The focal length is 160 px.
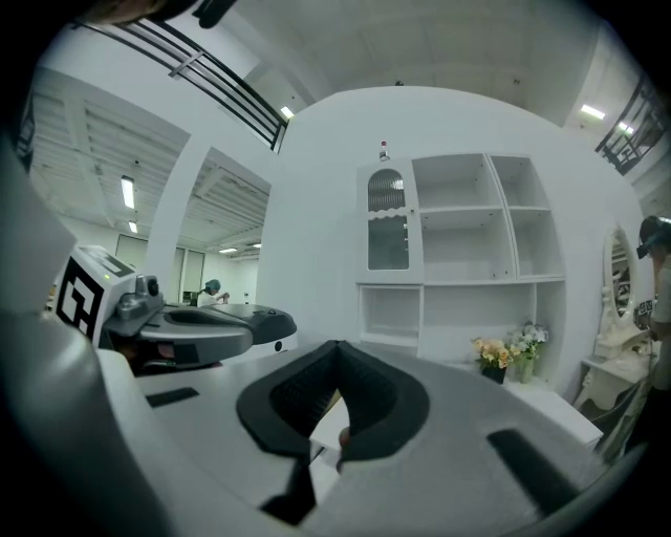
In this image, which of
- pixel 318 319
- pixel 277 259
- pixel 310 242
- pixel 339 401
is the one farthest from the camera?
pixel 277 259

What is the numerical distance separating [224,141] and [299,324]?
185.4 cm

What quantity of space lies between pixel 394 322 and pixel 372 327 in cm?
13.3

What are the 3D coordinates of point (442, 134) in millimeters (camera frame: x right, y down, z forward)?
(772, -948, 830)

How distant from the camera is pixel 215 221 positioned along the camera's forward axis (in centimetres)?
323.6

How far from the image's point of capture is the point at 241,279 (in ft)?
19.632

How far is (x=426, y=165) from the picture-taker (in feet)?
2.314

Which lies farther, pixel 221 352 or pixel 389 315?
pixel 389 315

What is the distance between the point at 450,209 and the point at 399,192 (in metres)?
0.245

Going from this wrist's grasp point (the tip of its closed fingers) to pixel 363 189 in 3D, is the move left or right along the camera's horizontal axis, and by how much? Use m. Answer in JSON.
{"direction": "right", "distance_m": 0.145}

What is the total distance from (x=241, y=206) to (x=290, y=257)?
2127 millimetres

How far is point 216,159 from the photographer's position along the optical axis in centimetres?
118.2

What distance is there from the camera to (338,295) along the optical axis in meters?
1.050

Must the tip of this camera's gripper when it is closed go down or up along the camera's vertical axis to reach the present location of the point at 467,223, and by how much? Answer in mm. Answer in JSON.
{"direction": "up", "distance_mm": 264}

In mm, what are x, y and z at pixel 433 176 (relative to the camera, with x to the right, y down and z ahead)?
(564, -514, 775)

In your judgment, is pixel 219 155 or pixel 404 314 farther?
pixel 219 155

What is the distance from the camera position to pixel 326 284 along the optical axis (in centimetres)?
110.9

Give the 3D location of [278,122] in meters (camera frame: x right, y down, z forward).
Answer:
(-0.922, -2.226, 1.892)

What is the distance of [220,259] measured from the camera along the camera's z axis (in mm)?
5940

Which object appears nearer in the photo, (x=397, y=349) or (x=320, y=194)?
(x=397, y=349)

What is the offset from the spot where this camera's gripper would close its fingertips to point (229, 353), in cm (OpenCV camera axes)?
(-9.1, 2.8, 0.9)

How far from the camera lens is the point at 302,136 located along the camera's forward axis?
1.613 meters

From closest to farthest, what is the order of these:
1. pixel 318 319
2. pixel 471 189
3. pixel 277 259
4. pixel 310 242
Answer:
pixel 471 189 → pixel 318 319 → pixel 310 242 → pixel 277 259

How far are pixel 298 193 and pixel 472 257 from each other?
57.48 inches

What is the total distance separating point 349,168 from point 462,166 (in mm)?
819

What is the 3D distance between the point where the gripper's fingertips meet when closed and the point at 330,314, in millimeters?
991

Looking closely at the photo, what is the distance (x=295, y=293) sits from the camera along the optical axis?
1240mm
